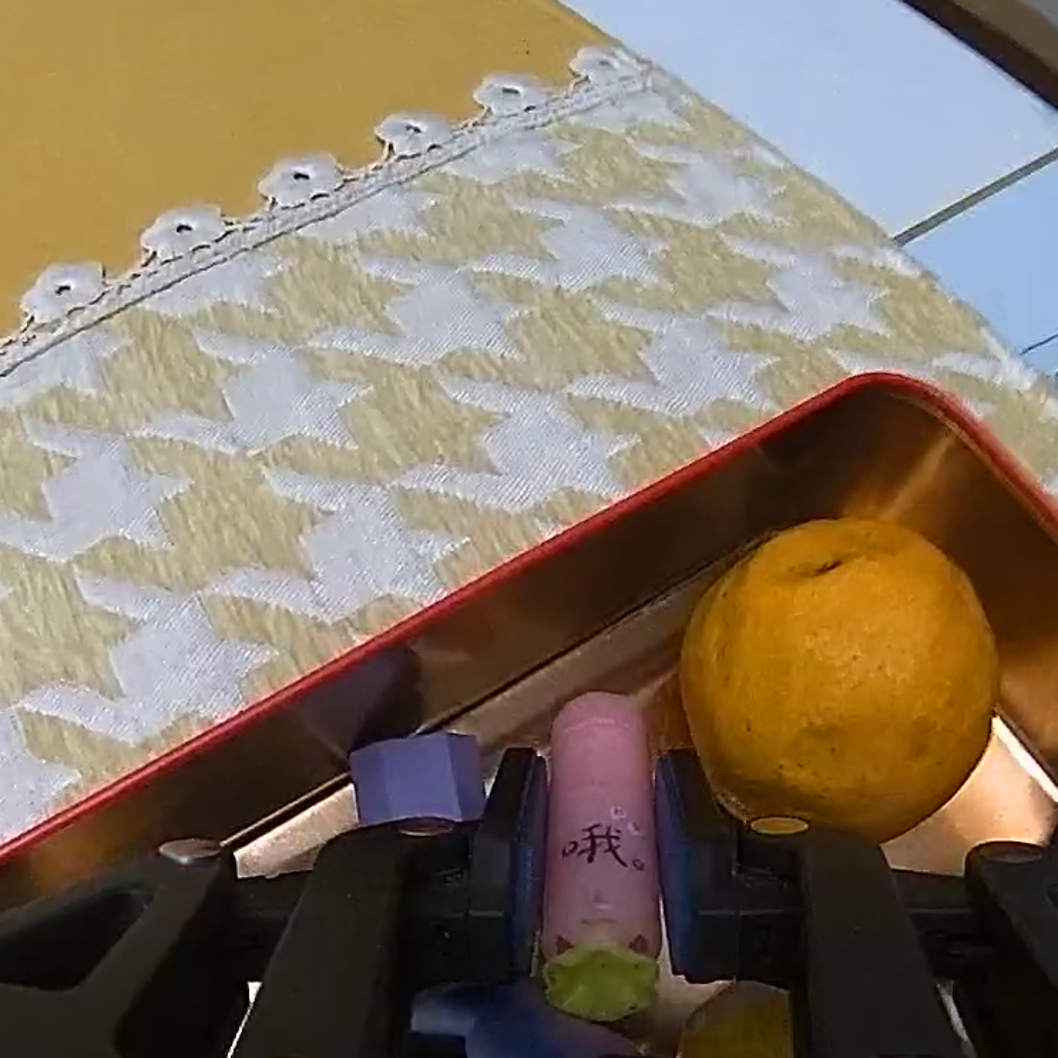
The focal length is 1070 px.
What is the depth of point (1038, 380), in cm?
26.8
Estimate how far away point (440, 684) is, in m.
0.166
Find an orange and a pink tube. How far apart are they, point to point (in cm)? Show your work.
Orange: at (837, 684), depth ≈ 15.2 cm
Pink tube: at (597, 826), depth ≈ 13.3 cm
Difference across the image ≈ 3.8 cm
Depth difference = 15.2 − 13.3 = 1.9 cm
Distance = √(difference across the image² + depth difference²) = √(3.8² + 1.9²) = 4.2 cm
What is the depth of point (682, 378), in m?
0.249
